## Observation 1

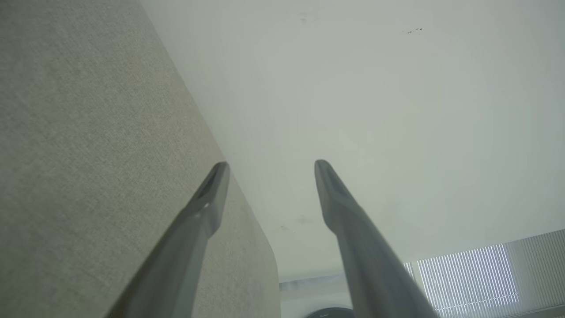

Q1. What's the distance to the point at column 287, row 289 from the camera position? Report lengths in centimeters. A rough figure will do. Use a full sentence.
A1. The distance from the camera to the point at column 287, row 289 is 120 centimetres.

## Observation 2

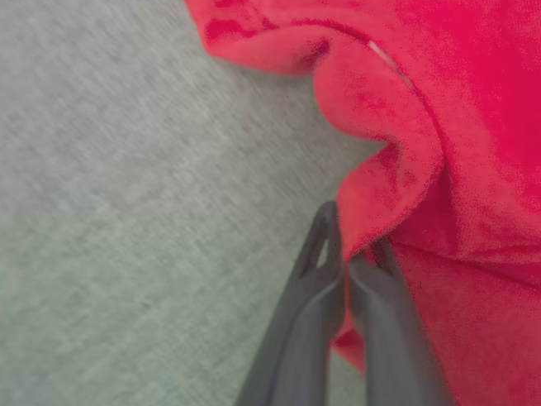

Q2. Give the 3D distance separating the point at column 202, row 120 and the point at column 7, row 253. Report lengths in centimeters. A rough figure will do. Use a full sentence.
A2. A straight line from the point at column 202, row 120 to the point at column 7, row 253 would be 6 centimetres long.

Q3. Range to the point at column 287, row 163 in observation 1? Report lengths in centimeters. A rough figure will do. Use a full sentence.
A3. The point at column 287, row 163 in observation 1 lies at roughly 73 centimetres from the camera.

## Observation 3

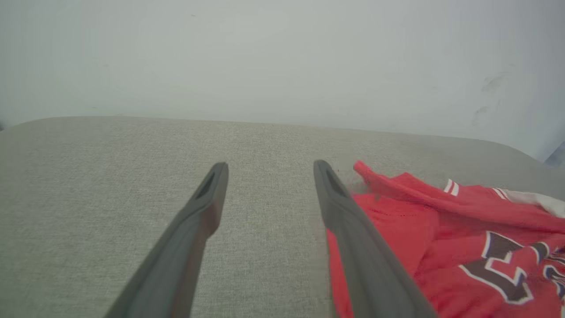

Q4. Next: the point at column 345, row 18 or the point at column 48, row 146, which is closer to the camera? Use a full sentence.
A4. From the camera's viewpoint, the closer of the point at column 345, row 18 and the point at column 48, row 146 is the point at column 48, row 146.

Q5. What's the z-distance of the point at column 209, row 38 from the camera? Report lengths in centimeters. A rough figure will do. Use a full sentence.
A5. The point at column 209, row 38 lies at roughly 47 centimetres from the camera.

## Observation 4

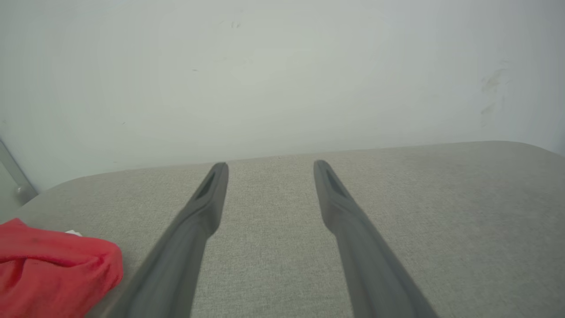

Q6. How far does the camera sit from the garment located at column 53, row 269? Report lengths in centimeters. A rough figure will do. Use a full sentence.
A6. Judging by eye, the garment located at column 53, row 269 is 17 centimetres from the camera.

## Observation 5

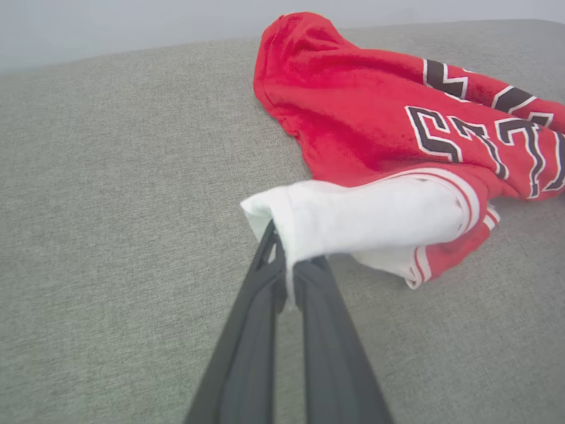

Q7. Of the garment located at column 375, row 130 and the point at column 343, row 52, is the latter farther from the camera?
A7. yes

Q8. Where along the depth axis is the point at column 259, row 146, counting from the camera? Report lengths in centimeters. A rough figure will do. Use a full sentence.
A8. Measured from the camera, the point at column 259, row 146 is 23 centimetres away.

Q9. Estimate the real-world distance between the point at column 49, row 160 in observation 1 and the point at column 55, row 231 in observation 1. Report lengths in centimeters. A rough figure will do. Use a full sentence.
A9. The distance from the point at column 49, row 160 in observation 1 to the point at column 55, row 231 in observation 1 is 5 centimetres.

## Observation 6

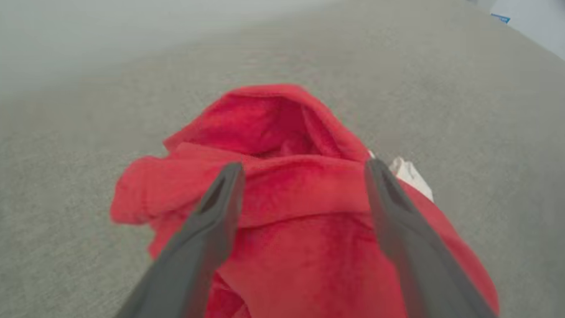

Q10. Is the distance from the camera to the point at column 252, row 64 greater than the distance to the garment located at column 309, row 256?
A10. yes

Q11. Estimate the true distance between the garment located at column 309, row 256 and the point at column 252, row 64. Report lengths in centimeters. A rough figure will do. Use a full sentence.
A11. Going straight from the garment located at column 309, row 256 to the point at column 252, row 64 covers 24 centimetres.

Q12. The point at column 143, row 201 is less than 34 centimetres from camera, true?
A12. yes

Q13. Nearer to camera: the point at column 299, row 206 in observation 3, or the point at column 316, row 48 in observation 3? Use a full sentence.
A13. Out of the point at column 299, row 206 in observation 3 and the point at column 316, row 48 in observation 3, closest to the camera is the point at column 299, row 206 in observation 3.

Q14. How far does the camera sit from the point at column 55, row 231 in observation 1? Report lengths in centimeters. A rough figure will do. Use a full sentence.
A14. The estimated depth of the point at column 55, row 231 in observation 1 from the camera is 13 centimetres.

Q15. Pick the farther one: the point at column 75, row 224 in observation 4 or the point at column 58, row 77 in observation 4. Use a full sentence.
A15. Between the point at column 75, row 224 in observation 4 and the point at column 58, row 77 in observation 4, the object deeper in the scene is the point at column 58, row 77 in observation 4.

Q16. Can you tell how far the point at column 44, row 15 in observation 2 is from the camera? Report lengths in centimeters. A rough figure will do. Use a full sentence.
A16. The image puts the point at column 44, row 15 in observation 2 at a depth of 12 centimetres.

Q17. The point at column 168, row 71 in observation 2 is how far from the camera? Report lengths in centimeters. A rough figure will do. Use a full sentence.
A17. From where the picture was taken, the point at column 168, row 71 in observation 2 is about 12 centimetres away.

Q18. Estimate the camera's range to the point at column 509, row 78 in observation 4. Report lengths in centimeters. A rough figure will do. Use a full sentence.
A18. The range from the camera to the point at column 509, row 78 in observation 4 is 61 centimetres.

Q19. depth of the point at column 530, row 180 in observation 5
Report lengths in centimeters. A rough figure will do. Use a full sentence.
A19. In camera coordinates, the point at column 530, row 180 in observation 5 has a depth of 17 centimetres.

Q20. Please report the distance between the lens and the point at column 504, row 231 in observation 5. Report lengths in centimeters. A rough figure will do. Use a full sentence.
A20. The camera sees the point at column 504, row 231 in observation 5 at a depth of 20 centimetres.

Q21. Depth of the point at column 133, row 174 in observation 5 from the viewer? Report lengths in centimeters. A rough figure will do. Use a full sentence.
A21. The estimated depth of the point at column 133, row 174 in observation 5 from the camera is 22 centimetres.

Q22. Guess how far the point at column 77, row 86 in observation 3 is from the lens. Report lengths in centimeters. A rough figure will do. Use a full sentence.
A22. Relative to the camera, the point at column 77, row 86 in observation 3 sits at a depth of 50 centimetres.

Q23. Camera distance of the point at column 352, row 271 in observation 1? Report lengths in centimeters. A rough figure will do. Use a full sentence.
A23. From the lens, the point at column 352, row 271 in observation 1 is about 6 centimetres away.

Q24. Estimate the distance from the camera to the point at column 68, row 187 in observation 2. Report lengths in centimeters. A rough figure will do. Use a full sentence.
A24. Relative to the camera, the point at column 68, row 187 in observation 2 sits at a depth of 12 centimetres.

